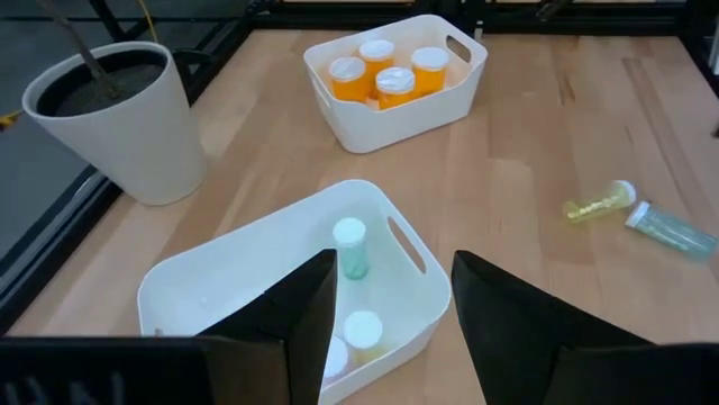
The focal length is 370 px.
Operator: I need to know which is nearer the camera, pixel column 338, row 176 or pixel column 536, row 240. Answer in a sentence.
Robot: Of the two, pixel column 338, row 176 and pixel column 536, row 240, the one nearest the camera is pixel column 536, row 240.
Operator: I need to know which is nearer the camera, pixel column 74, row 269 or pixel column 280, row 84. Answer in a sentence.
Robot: Of the two, pixel column 74, row 269 and pixel column 280, row 84, the one nearest the camera is pixel column 74, row 269.
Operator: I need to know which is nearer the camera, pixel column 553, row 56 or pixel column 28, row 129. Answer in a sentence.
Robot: Of the two, pixel column 553, row 56 and pixel column 28, row 129, the one nearest the camera is pixel column 553, row 56.
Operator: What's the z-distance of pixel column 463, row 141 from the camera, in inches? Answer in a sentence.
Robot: In this image, the depth of pixel column 463, row 141 is roughly 17.7 in.
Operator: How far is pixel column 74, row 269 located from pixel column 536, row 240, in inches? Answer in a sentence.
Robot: The estimated distance from pixel column 536, row 240 to pixel column 74, row 269 is 18.6 in.
